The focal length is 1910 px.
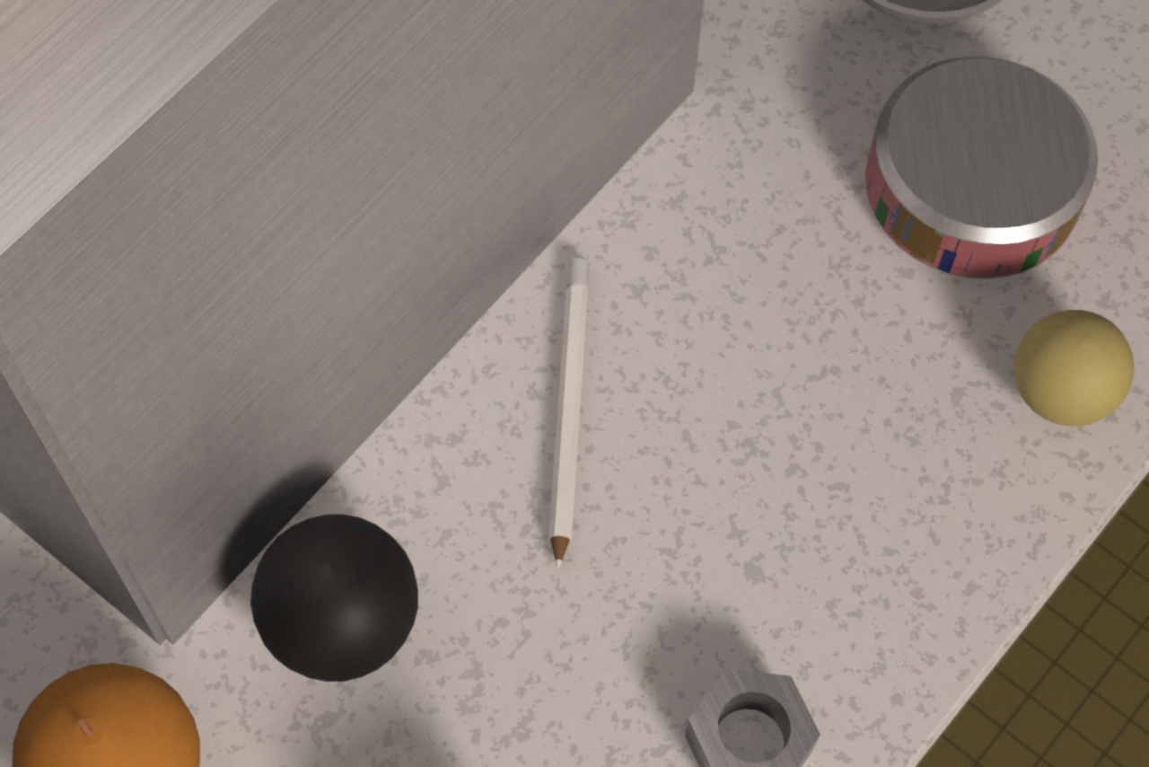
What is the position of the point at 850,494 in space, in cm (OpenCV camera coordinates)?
(10.1, 4.1, 70.0)

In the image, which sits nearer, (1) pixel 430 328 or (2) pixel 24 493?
(2) pixel 24 493

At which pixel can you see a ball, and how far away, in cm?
(1074, 367), 67.9 cm

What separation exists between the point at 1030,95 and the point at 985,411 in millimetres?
125

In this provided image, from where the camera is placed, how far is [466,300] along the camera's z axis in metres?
0.707

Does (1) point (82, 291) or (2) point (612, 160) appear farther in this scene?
(2) point (612, 160)

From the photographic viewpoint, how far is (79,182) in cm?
45.0

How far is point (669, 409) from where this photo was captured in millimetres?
715

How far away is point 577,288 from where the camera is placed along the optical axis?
728 mm

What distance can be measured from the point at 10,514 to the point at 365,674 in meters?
0.143

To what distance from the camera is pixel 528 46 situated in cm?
61.6

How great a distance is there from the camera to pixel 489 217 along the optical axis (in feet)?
2.222

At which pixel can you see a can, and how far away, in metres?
(980,167), 0.722 metres

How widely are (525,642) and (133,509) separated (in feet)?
0.522

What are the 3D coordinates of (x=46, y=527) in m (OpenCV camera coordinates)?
(-0.177, 0.048, 0.641)

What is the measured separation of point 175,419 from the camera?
567mm

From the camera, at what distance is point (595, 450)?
27.84 inches

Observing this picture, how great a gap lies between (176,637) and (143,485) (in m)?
0.112

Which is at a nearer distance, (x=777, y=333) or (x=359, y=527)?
(x=359, y=527)
